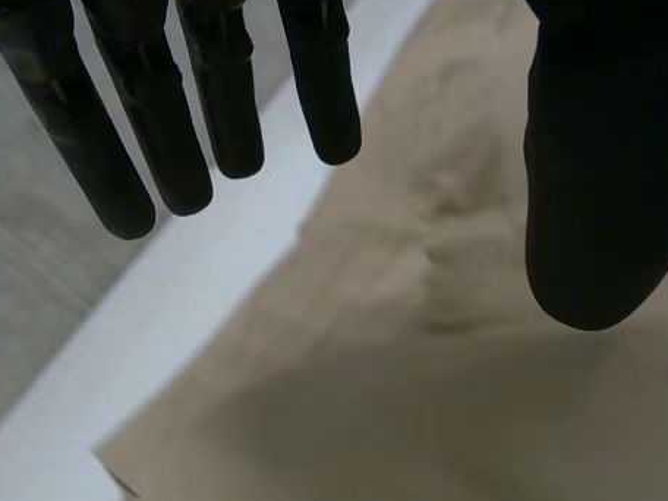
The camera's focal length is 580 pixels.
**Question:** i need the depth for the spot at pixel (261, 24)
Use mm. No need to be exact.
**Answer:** 722 mm

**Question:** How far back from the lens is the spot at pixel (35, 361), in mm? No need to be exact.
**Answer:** 508 mm

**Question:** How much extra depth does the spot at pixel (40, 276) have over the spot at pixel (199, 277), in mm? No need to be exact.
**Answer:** 85 mm

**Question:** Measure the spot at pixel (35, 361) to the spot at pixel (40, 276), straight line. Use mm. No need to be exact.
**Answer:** 78 mm

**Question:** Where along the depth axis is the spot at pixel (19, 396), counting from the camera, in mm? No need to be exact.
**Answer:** 494 mm

